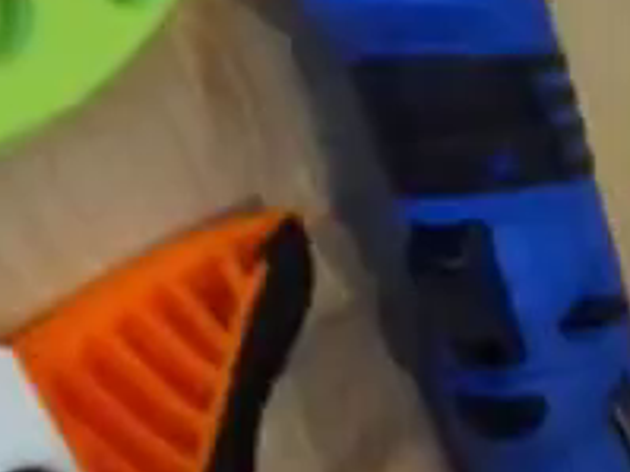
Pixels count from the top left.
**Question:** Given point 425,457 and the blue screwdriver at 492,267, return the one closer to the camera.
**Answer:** The blue screwdriver at 492,267.

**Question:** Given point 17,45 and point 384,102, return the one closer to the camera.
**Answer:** Point 17,45.

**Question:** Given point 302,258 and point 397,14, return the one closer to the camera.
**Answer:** Point 397,14.

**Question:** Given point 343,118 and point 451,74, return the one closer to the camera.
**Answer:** Point 451,74.

